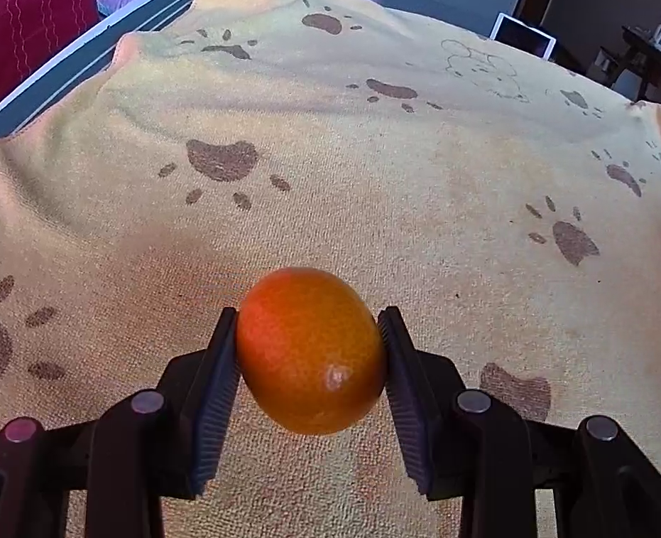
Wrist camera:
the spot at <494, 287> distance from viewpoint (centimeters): 22.9
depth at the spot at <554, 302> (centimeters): 23.3
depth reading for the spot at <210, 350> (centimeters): 9.9
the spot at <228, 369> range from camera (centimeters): 10.3
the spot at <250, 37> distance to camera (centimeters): 34.7
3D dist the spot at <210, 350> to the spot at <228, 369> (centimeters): 0.7
